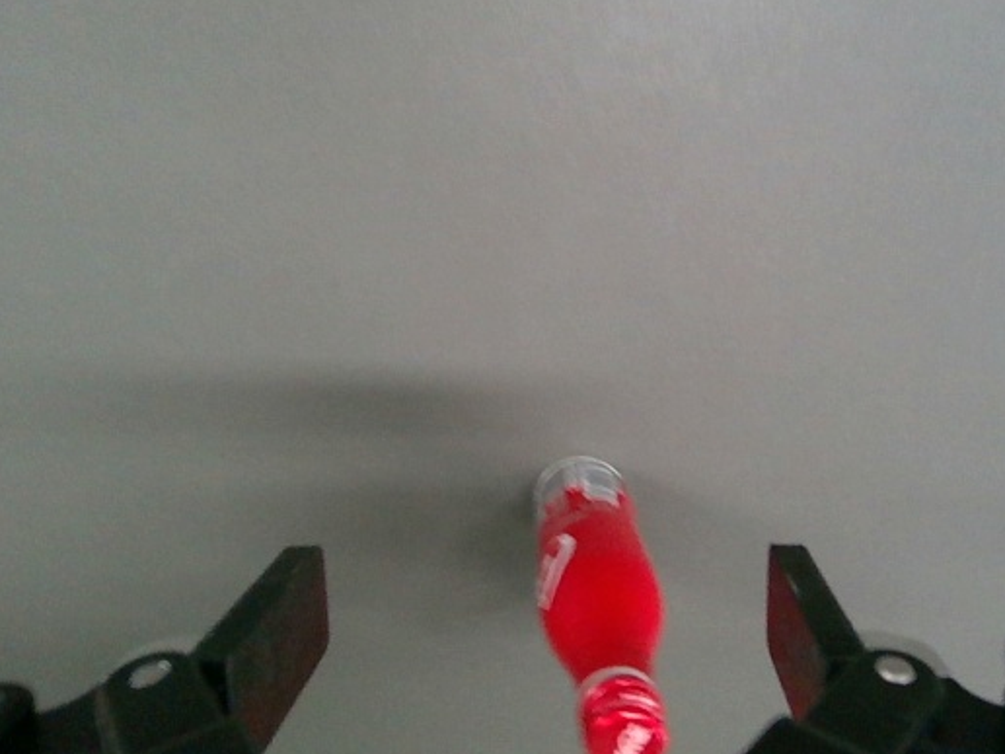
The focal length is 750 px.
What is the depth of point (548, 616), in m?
0.299
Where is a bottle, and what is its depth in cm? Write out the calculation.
Position in the image: (596, 595)
Endpoints: (545, 629), (662, 600)
Apparent size = sqrt((662 - 545)**2 + (629 - 600)**2) = 121 px
True size ~ 4.8 cm
Depth = focal length * true size / apparent size = 750 * 4.8 / 121 = 29.8 cm
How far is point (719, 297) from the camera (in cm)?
40.5
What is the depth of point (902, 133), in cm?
40.0
